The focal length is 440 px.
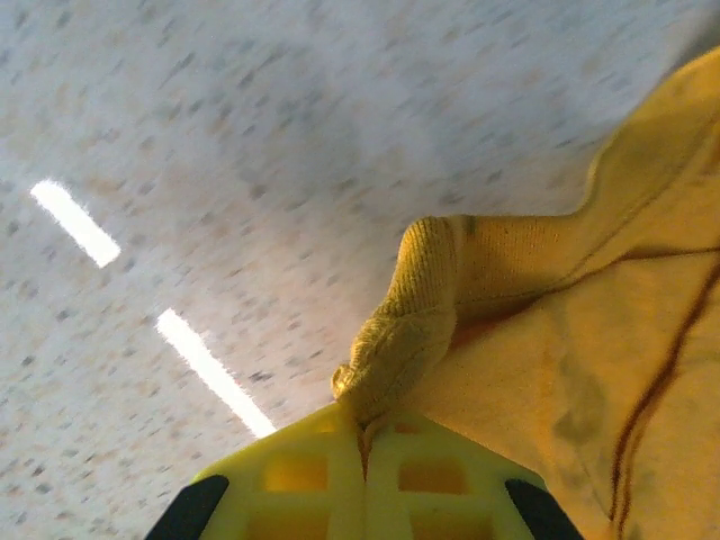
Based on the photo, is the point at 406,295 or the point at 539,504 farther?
the point at 406,295

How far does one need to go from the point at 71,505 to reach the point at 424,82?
0.559ft

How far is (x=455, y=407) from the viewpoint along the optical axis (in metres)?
0.135

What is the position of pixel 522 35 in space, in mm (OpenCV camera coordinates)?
(43, -62, 116)

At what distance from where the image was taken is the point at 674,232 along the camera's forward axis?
142 mm

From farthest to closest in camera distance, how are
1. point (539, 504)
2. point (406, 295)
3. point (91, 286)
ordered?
point (91, 286) → point (406, 295) → point (539, 504)

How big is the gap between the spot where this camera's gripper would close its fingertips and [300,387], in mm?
53

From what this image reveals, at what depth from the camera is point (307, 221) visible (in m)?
0.122

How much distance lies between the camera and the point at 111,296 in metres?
0.119

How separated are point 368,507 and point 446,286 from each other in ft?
0.179

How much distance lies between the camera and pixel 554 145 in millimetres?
129

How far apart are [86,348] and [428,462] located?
0.340 ft

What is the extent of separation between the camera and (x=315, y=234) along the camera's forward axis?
0.124 m

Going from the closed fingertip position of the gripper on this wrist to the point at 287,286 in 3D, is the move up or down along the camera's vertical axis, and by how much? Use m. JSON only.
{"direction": "up", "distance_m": 0.029}

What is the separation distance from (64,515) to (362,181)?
0.476 ft

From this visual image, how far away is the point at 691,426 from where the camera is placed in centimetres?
16.5

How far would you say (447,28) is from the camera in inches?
4.39

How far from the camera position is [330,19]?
0.348ft

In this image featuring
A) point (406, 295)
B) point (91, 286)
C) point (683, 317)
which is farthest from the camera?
point (683, 317)

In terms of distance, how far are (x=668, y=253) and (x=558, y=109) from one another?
6.5 centimetres

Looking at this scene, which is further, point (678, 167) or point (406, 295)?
point (678, 167)

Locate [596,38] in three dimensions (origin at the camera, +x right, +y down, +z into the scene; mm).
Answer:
(66, -64, 120)

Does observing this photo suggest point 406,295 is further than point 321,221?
No

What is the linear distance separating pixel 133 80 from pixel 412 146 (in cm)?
7.1

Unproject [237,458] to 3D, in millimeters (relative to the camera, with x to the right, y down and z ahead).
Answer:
(-19, 30, 69)

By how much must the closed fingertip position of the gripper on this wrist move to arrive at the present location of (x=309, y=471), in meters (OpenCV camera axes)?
(-0.010, -0.001, -0.021)

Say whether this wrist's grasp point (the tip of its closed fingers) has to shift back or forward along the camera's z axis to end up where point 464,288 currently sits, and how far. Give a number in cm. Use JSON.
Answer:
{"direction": "forward", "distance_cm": 3.3}
